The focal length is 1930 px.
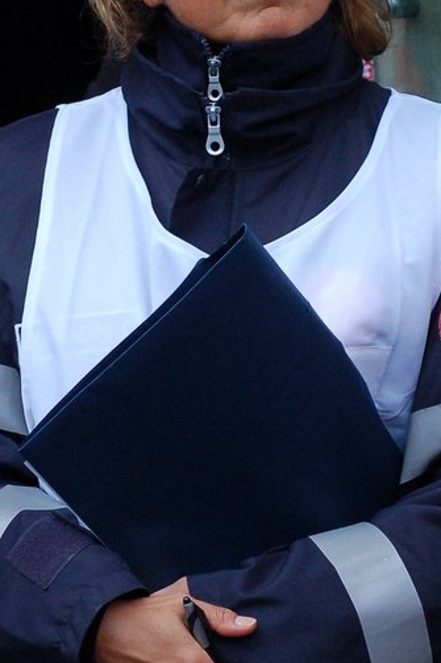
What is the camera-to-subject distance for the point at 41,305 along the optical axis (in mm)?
2391

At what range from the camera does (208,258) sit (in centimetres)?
215

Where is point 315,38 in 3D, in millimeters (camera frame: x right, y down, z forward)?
(117, -361, 2379)

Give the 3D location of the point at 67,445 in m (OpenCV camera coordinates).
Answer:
(-0.17, 0.13, 2.20)

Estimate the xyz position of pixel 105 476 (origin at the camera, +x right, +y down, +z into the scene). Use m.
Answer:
(-0.13, 0.17, 2.22)

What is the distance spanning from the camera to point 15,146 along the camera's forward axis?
2526 millimetres

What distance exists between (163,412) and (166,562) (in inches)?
7.9

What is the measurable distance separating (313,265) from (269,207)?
0.32 feet

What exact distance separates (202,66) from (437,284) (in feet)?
1.31

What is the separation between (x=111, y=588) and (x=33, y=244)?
0.48 m

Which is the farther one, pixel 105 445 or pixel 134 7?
pixel 134 7

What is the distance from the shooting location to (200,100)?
2355 mm

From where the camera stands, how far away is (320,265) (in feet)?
7.60

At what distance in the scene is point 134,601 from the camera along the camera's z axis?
222cm

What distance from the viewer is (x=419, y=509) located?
221 cm

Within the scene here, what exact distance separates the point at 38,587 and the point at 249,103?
63cm

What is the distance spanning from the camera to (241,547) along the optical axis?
227cm

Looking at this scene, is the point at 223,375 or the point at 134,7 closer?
the point at 223,375

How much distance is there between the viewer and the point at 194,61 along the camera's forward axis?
240 cm

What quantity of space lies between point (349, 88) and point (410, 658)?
712mm
